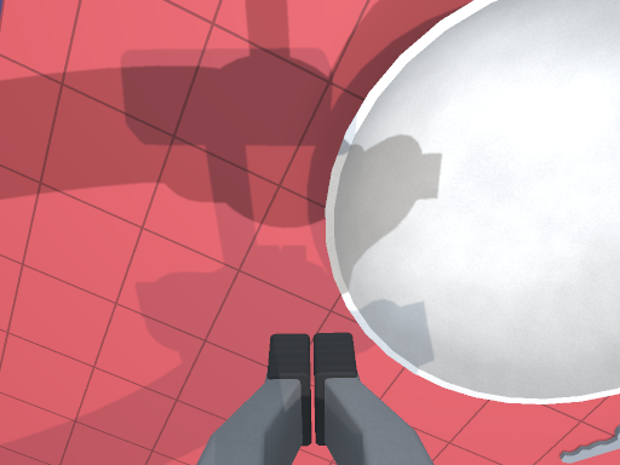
In the real scene, the key at (x=592, y=449) and pixel (x=399, y=105) are separated by 22.6 centimeters, point to point.
The key at (x=592, y=449) is at a depth of 27.6 centimeters.
The bowl at (x=491, y=204) sits 21.4 centimeters from the camera.
In this photo, of pixel (x=171, y=75) and pixel (x=464, y=57), the more distant one is pixel (x=171, y=75).
